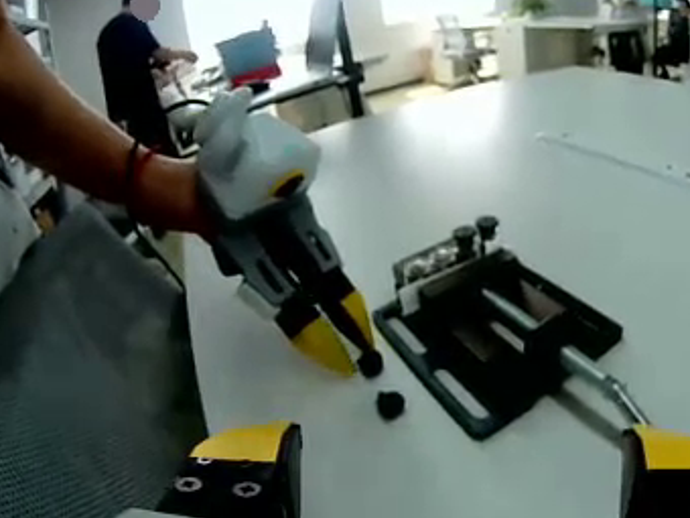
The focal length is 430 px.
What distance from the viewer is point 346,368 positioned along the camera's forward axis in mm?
305

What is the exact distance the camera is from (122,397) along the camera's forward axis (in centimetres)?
30.2

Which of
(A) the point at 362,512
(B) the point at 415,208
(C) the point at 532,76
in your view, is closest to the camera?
(A) the point at 362,512

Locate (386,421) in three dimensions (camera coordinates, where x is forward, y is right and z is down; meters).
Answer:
(0.272, 0.024, 0.108)

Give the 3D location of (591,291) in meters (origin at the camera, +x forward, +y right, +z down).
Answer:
(0.316, 0.202, 0.030)

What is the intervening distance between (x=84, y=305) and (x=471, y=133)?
65.1 cm

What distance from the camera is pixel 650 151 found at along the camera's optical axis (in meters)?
0.504

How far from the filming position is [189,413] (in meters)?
0.349

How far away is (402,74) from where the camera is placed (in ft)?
14.893

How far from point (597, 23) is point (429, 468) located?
3.858 m

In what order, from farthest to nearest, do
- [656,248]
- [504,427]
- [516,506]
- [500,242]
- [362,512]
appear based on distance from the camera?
1. [500,242]
2. [656,248]
3. [504,427]
4. [362,512]
5. [516,506]

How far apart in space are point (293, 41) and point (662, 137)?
4152mm

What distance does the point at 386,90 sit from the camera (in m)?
4.609

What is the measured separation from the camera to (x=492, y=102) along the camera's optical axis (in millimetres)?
875

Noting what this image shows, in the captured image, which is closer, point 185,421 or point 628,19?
point 185,421

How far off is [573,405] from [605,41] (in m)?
4.099

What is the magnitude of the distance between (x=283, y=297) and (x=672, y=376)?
273 millimetres

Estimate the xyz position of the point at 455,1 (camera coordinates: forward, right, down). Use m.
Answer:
(4.195, 1.135, -2.954)

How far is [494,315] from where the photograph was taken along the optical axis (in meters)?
0.287

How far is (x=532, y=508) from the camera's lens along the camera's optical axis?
0.622 feet

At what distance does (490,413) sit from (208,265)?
15.22 inches

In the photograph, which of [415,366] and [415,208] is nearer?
[415,366]

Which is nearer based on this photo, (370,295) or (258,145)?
(258,145)
